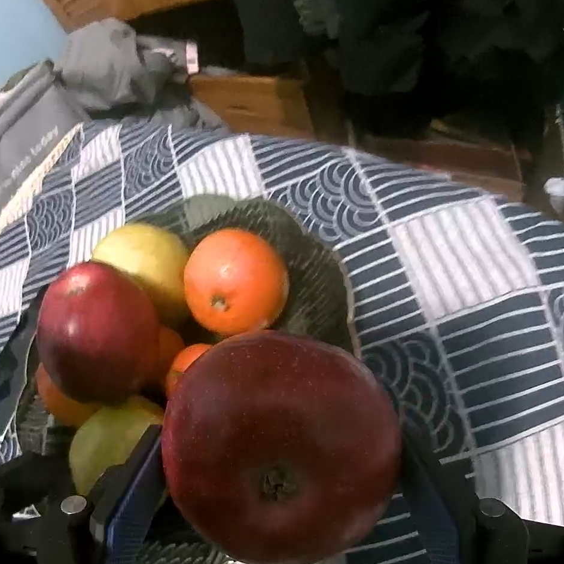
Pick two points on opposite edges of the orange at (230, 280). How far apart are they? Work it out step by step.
Actual size ≈ 5.9 cm
Edges: (185, 290), (286, 270)
Apparent size = √((286 - 185)² + (290 - 270)²) = 103 px
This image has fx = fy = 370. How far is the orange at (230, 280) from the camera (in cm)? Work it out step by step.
Distance from the camera = focal length · actual size / apparent size = 370 · 5.9 / 103 = 21.2 cm
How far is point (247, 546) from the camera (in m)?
0.082
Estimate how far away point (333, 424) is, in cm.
8.3
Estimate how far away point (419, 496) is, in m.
0.089
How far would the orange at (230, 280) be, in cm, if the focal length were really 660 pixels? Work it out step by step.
Distance from the camera = focal length · actual size / apparent size = 660 · 5.9 / 103 = 37.8 cm
